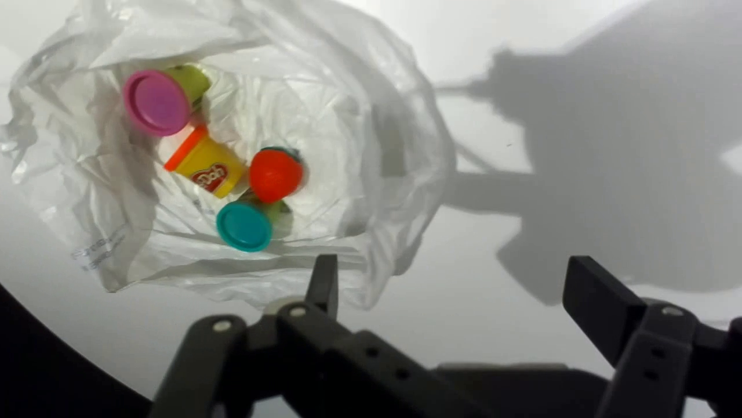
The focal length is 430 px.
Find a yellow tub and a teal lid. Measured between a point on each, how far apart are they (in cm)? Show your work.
Yellow tub: at (217, 158), depth ~ 37.1 cm
Teal lid: at (243, 226), depth ~ 37.8 cm
Difference in the image plane ~ 6.3 cm
Depth difference = 37.8 - 37.1 = 0.7 cm
Distance = sqrt(difference in the image plane**2 + depth difference**2) = sqrt(6.3**2 + 0.7**2) = 6.3 cm
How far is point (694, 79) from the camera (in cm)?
31.6
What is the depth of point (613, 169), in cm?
35.8
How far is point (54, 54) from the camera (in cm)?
29.2
